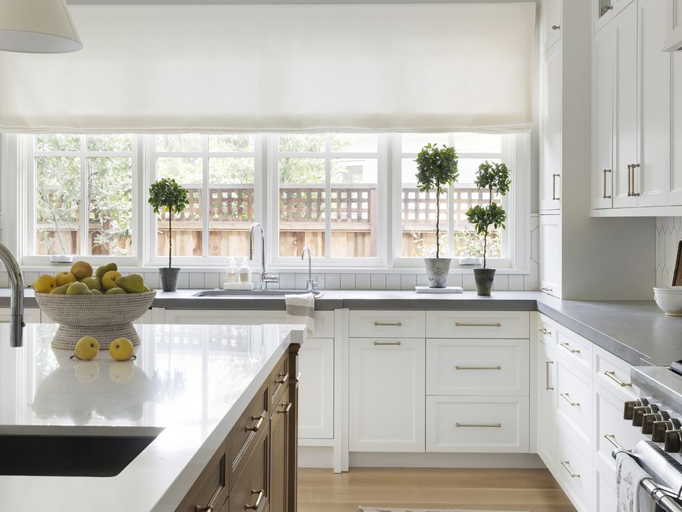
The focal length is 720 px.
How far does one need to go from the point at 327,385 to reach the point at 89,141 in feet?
7.26

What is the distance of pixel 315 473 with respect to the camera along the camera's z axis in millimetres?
3797

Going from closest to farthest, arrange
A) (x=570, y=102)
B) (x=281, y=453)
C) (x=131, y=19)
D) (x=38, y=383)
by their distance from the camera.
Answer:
(x=38, y=383) → (x=281, y=453) → (x=570, y=102) → (x=131, y=19)

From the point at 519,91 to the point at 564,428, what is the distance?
201cm

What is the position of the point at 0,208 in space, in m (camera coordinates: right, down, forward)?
(-2.12, -0.30, 4.50)

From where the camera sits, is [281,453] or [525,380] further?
[525,380]

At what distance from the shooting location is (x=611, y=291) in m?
3.71

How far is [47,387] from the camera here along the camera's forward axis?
159 cm

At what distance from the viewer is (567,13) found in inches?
143

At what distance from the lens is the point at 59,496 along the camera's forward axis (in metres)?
0.96

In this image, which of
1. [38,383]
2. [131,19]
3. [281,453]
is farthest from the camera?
[131,19]

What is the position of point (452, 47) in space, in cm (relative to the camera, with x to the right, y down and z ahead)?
(66, -123, 425)

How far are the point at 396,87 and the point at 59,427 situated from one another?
3.35 metres

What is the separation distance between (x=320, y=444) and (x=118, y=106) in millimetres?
2325

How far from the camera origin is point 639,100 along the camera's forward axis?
2975mm

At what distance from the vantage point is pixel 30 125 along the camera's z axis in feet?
14.3

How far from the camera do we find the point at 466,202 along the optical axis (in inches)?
175

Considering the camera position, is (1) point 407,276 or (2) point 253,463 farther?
(1) point 407,276

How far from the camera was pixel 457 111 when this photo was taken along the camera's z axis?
4250mm

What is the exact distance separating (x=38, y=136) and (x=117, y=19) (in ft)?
3.00

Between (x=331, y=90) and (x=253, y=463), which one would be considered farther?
(x=331, y=90)

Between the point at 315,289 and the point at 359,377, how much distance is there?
29.6 inches

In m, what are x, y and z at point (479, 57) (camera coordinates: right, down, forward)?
(0.82, -1.17, 4.24)
